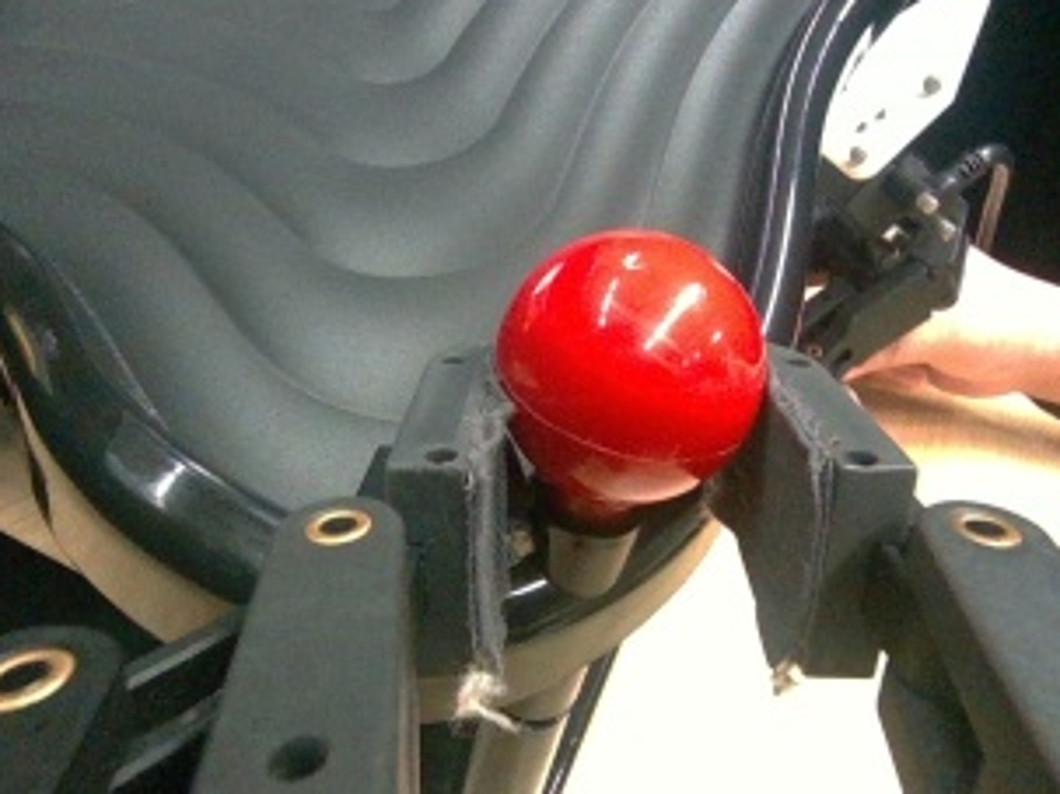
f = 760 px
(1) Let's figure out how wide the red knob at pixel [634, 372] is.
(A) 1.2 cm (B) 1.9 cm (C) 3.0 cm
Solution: (C) 3.0 cm
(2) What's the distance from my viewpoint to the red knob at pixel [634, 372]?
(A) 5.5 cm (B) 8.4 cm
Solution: (B) 8.4 cm
